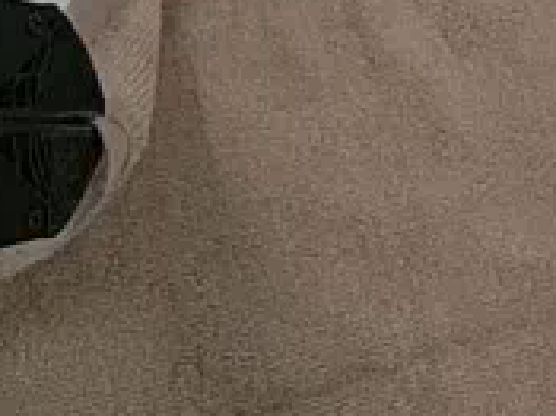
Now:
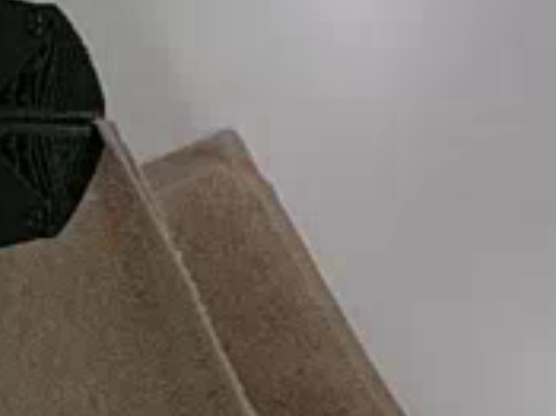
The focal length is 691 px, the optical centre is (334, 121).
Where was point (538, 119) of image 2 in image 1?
out of view
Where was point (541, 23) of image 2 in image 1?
out of view
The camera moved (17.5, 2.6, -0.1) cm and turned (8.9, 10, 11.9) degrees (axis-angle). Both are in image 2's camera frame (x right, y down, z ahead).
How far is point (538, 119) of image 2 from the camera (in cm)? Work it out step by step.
Match in image 1: out of view, so can't triangulate
Depth ≈ 40.6 cm
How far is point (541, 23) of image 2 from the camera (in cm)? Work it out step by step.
Match in image 1: out of view, so can't triangulate
Depth ≈ 43.7 cm
